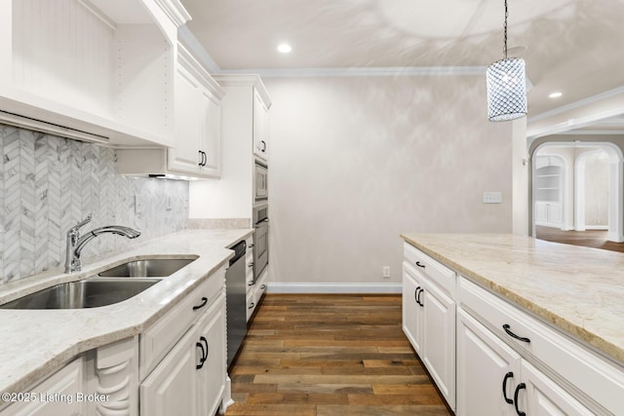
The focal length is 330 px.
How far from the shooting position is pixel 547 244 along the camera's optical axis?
208cm

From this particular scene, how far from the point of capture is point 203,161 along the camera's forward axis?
2621mm

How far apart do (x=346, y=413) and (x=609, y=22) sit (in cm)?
378

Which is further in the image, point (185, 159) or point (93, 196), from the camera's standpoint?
point (185, 159)

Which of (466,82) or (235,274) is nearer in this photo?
(235,274)

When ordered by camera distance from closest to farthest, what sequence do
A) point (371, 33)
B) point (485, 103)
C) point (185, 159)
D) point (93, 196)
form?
point (93, 196) < point (185, 159) < point (371, 33) < point (485, 103)

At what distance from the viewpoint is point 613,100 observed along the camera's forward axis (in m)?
4.80

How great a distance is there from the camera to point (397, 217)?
3.95 metres

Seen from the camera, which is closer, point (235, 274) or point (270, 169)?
point (235, 274)

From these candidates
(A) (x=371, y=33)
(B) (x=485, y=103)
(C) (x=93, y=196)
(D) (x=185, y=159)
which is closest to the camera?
(C) (x=93, y=196)

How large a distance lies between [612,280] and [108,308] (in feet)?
5.83

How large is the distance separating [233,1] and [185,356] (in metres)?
2.52

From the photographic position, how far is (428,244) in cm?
221

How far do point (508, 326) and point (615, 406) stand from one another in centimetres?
43

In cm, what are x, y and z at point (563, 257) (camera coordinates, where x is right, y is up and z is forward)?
(126, -25, 164)

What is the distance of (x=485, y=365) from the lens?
1.34 meters

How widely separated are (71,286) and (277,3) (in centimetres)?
240

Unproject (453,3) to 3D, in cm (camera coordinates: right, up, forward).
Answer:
(111, 160, 257)

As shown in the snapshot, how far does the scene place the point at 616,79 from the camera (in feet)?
13.9

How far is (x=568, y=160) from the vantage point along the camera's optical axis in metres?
10.3

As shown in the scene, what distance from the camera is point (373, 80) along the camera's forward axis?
391 cm

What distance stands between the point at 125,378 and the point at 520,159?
14.6 feet

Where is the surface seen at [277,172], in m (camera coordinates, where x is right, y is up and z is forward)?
(-0.42, 0.42, 3.95)
